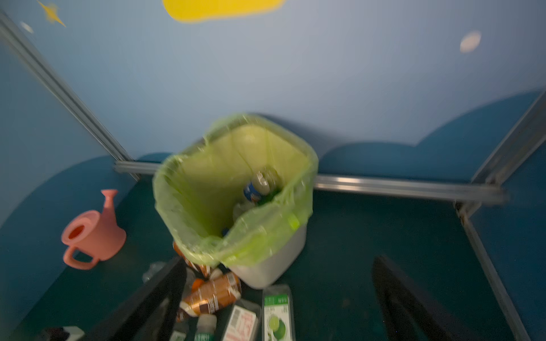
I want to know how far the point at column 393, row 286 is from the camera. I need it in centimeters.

7.9

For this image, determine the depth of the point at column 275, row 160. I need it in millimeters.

457

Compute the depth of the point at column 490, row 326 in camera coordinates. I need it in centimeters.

37.6

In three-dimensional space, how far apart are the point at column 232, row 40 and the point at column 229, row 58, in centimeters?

3.8

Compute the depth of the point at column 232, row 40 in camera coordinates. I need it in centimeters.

39.4

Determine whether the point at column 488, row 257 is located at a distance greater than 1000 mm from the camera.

nope

